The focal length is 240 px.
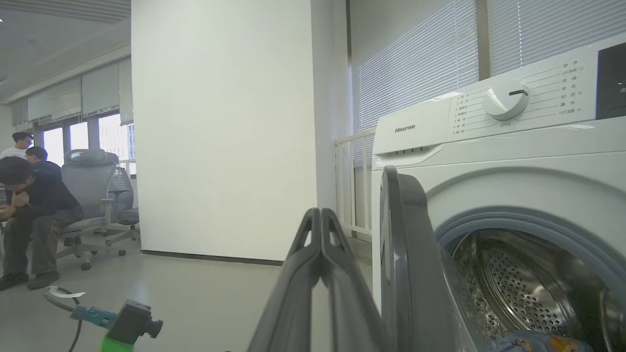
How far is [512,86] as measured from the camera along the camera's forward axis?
1.021 ft

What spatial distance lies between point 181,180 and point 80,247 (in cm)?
115.9

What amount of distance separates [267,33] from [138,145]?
150.6 cm

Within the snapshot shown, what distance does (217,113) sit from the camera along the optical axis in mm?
1830

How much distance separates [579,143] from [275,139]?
156.7 centimetres

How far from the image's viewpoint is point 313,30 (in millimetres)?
1548

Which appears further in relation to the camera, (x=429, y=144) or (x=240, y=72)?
(x=240, y=72)

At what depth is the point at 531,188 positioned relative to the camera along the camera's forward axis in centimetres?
31.9

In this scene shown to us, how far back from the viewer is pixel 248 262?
186.1 centimetres

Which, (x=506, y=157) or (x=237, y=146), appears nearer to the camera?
(x=506, y=157)

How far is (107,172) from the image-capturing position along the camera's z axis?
7.030 feet

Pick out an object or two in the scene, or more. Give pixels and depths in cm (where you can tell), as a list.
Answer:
- edge-on door [406, 254]
- white pillar [220, 137]: 184.5 cm

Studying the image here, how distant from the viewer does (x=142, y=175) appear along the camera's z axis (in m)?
2.158

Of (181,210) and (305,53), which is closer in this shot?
(305,53)

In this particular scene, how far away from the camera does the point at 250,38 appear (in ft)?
5.503

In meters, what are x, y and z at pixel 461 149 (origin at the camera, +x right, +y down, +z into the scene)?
(0.238, -0.041, 0.379)

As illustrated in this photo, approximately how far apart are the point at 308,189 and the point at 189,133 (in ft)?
3.659

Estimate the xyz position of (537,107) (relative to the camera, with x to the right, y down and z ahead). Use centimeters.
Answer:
(28.7, -8.7, 29.6)
